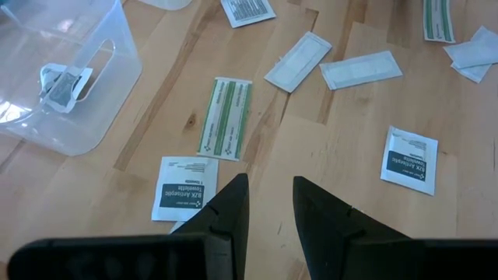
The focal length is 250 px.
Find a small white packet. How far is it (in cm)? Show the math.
Location: (410, 150)
Endpoints: (385, 152), (435, 168)
Size in the image = √((435 − 385)² + (168 − 152)²) = 52 px
Physical size ≈ 4.9 cm
Depth = focal length × physical size / size in the image = 250 × 4.9 / 52 = 23.6 cm
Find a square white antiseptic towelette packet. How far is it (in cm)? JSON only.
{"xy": [187, 180], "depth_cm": 22.4}
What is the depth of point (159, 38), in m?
0.288
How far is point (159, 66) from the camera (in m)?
0.272
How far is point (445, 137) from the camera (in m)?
0.252
